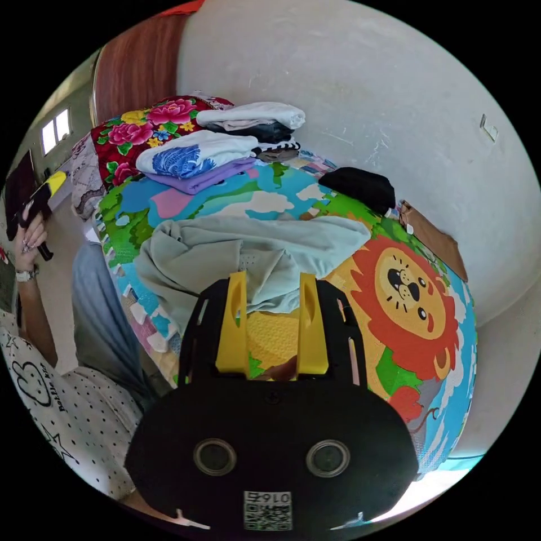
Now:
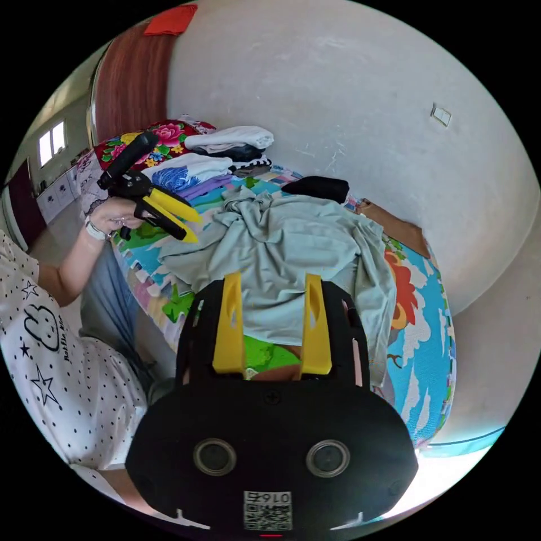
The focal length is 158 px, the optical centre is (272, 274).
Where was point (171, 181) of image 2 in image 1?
[176, 165]
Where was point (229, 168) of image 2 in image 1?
[253, 150]
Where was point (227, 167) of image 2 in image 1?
[250, 148]
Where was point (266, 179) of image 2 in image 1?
[296, 166]
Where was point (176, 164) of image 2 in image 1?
[184, 143]
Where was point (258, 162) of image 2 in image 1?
[286, 144]
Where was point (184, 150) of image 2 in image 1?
[196, 127]
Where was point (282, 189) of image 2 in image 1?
[319, 181]
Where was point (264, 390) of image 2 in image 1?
on the gripper
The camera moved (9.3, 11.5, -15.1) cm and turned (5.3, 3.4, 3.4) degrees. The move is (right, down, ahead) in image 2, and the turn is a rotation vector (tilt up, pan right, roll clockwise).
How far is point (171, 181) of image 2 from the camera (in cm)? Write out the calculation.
Match in image 1: (176, 165)
Lens distortion: too large to triangulate
Depth ≈ 54.1 cm
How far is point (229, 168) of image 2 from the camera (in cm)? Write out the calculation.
Match in image 1: (253, 150)
Lens distortion: too large to triangulate
Depth ≈ 79.9 cm
